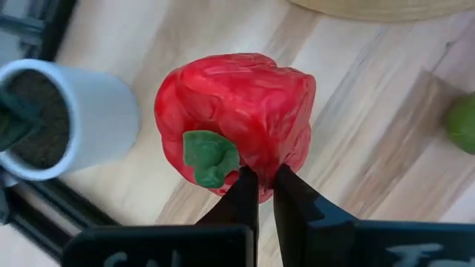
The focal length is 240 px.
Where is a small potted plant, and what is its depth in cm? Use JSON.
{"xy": [70, 119], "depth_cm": 18.5}
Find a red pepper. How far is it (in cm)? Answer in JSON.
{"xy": [234, 101], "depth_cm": 10.0}
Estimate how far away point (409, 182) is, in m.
0.20
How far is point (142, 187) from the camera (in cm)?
25.5
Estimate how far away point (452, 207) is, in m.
0.20
